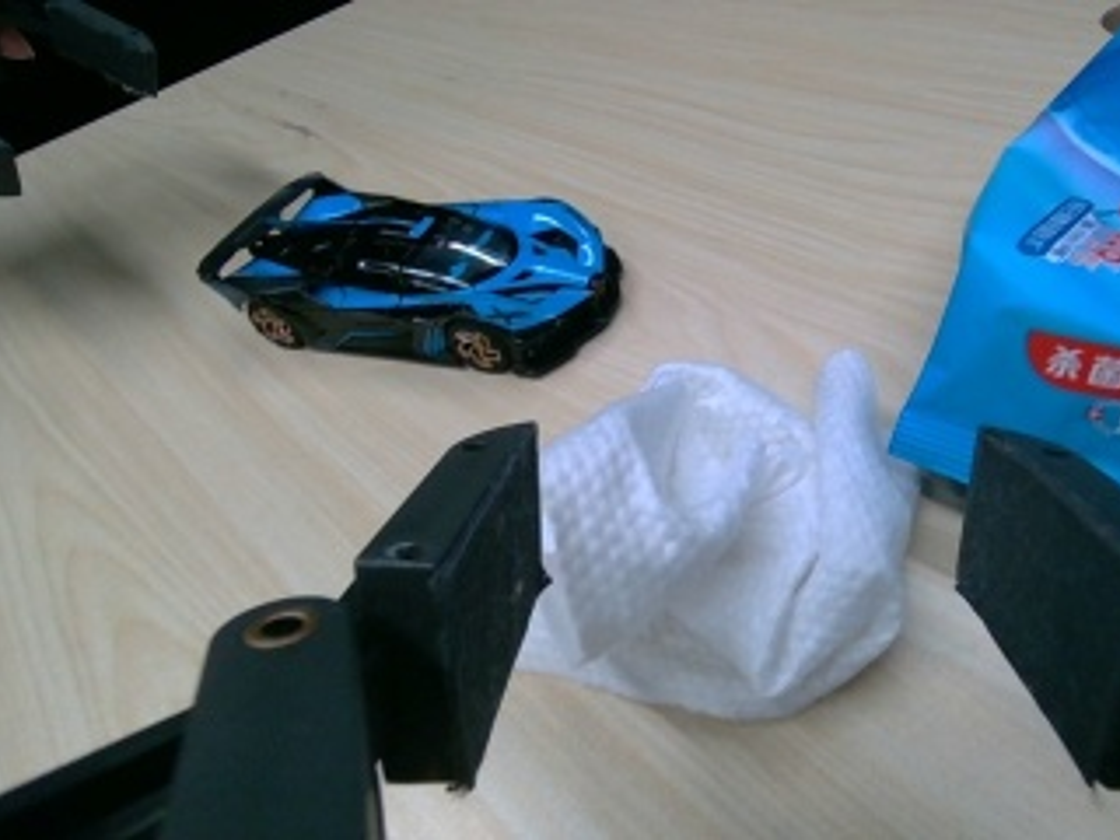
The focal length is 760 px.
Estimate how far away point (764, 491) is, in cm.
17.0
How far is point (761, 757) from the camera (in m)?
0.154
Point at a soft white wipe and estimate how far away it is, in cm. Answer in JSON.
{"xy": [726, 509], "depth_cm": 15.1}
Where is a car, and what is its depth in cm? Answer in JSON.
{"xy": [474, 285], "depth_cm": 25.3}
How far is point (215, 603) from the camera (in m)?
0.207
